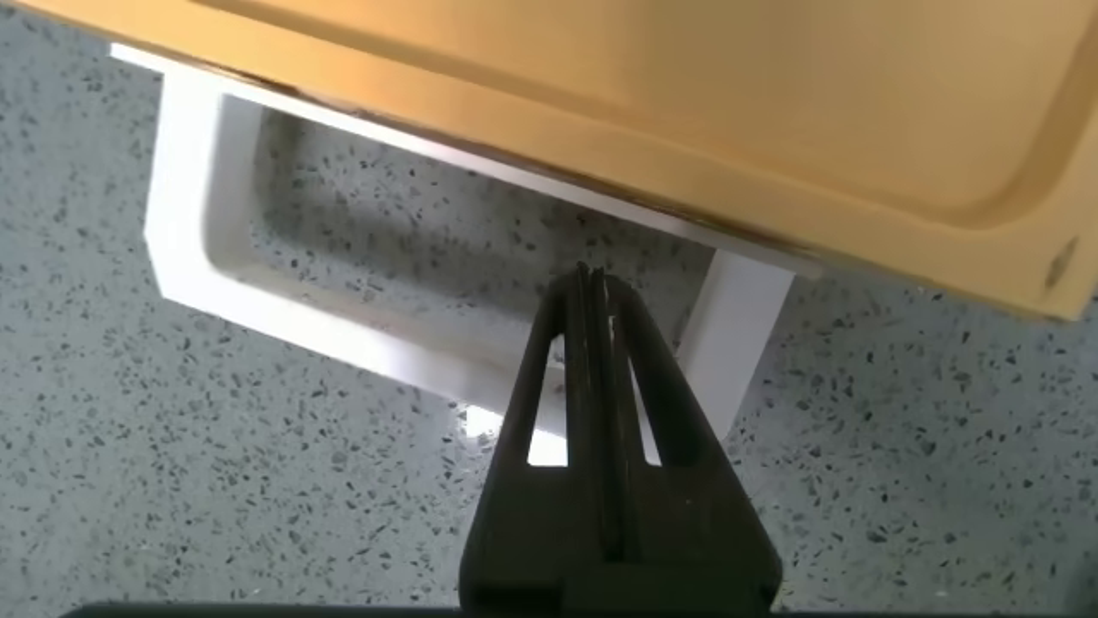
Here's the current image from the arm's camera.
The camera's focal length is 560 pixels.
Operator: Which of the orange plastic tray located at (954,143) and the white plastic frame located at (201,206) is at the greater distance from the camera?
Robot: white plastic frame
